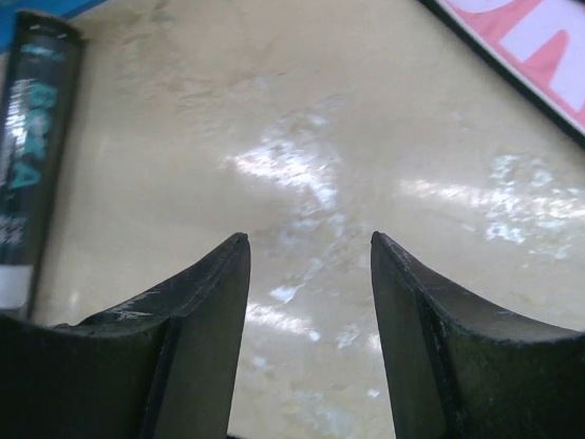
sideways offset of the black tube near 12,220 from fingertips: 12.5 inches left.
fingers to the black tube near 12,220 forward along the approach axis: 6.9 inches.
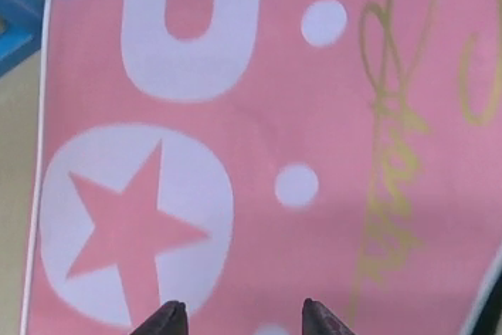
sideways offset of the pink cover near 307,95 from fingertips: 1.0 inches right.
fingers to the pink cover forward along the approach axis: 4.2 inches.
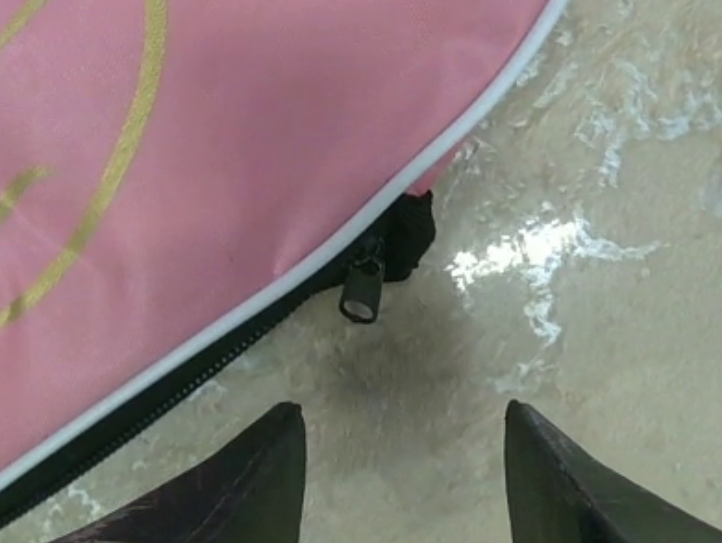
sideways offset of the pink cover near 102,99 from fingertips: 2.0 inches left.
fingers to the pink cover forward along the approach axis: 1.0 inches.
